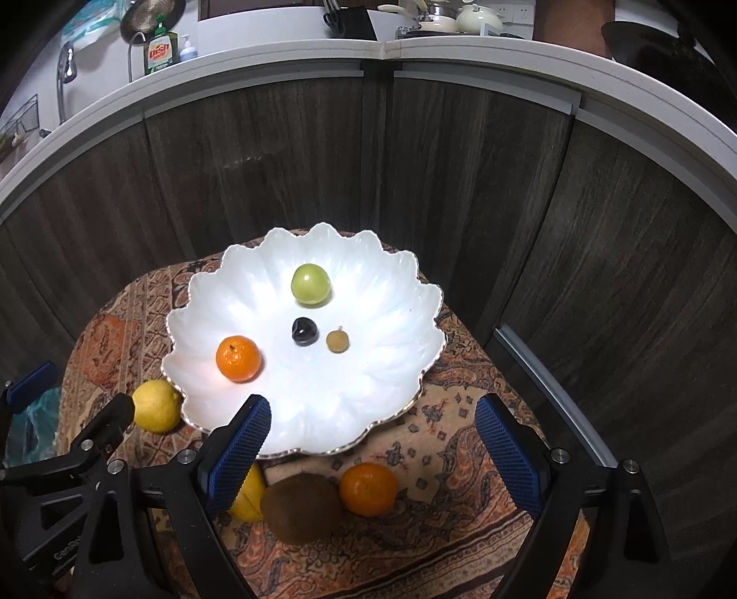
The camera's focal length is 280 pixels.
(1) Between the white scalloped bowl at (326,400) and the green fruit at (311,281), which is further from where the shot was taken?
Solution: green fruit
(2) The yellow fruit at (155,400) — depth? In mm, please.
Solution: 204
(3) Find the true width of the green fruit at (311,281). In mm, please.
Solution: 46
